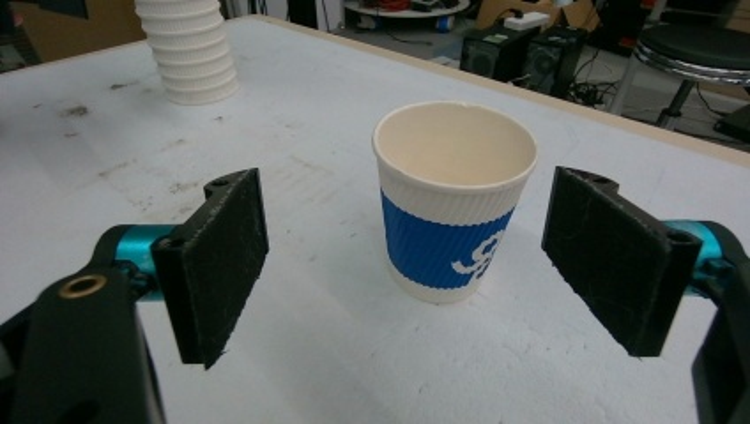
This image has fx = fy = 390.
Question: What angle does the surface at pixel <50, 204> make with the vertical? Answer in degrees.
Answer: approx. 90 degrees

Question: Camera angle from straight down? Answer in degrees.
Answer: approx. 49 degrees

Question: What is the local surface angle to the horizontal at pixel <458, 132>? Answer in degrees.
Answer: approx. 74 degrees

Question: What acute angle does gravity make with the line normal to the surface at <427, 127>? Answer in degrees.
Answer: approx. 75 degrees

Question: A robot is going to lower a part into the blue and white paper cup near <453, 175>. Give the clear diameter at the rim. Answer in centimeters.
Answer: approx. 7 cm

